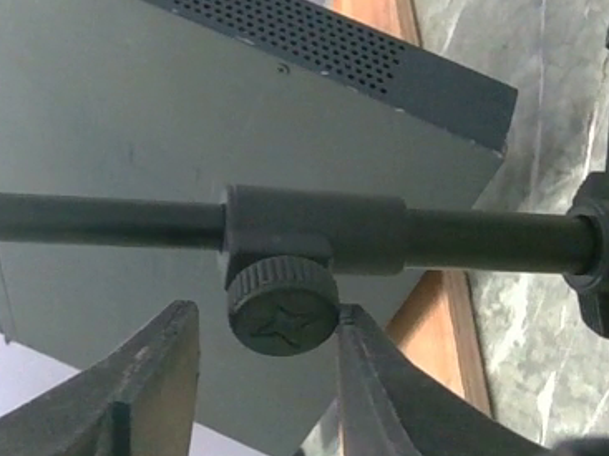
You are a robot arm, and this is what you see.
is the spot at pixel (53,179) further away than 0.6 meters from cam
no
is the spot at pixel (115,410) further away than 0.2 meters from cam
no
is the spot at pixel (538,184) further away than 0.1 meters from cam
yes
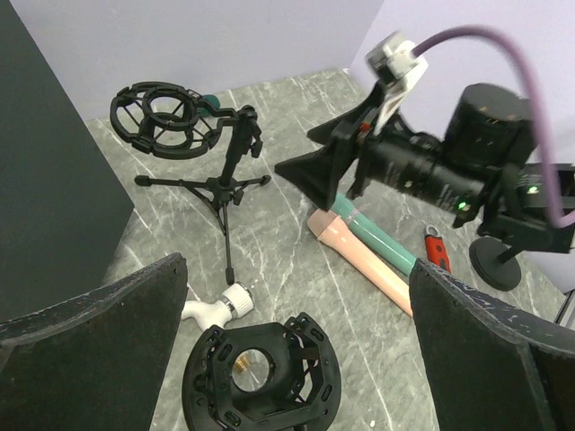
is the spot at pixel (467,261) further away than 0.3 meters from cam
yes
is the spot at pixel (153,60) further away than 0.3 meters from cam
yes
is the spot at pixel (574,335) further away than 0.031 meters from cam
yes
